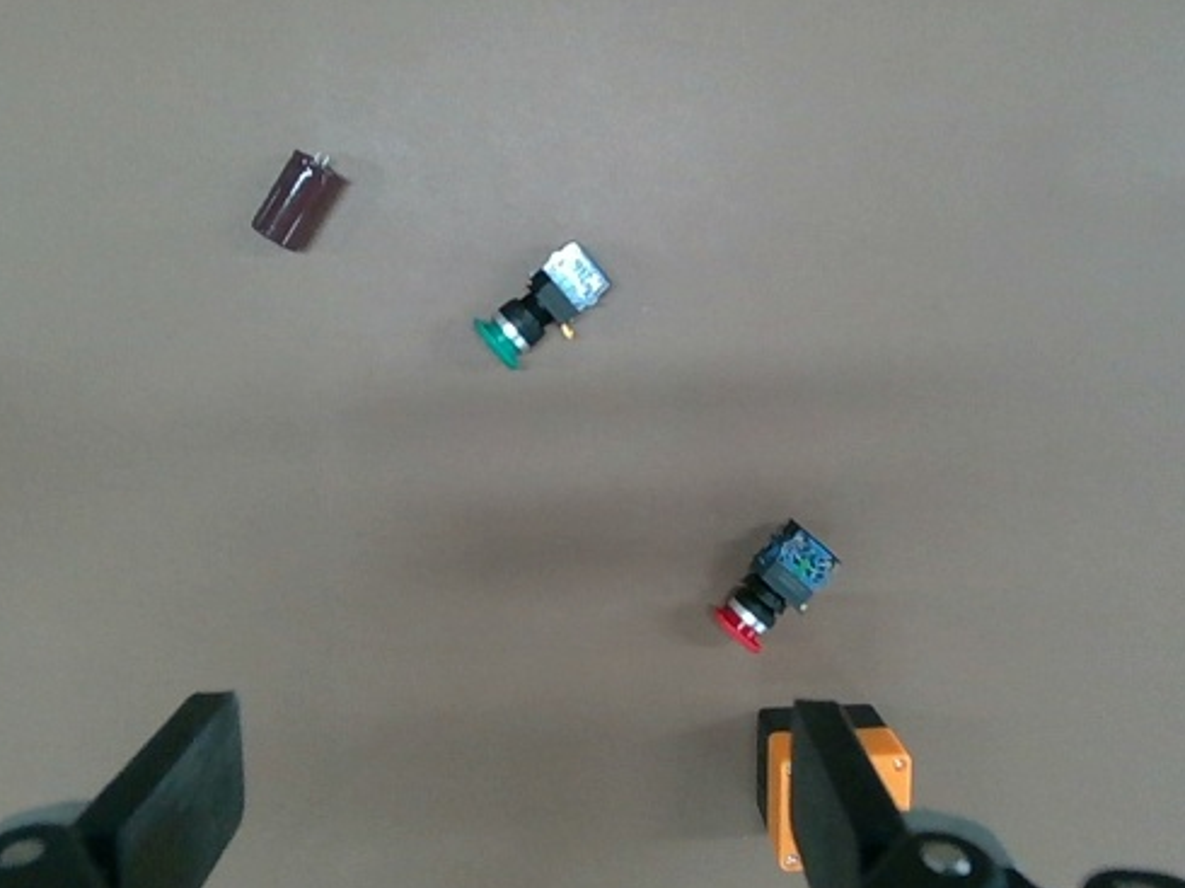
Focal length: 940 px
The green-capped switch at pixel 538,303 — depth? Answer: It's about 53.6 cm away.
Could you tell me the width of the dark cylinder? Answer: Probably around 3.3 cm.
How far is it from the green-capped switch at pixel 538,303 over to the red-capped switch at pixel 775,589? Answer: 22.1 cm or so.
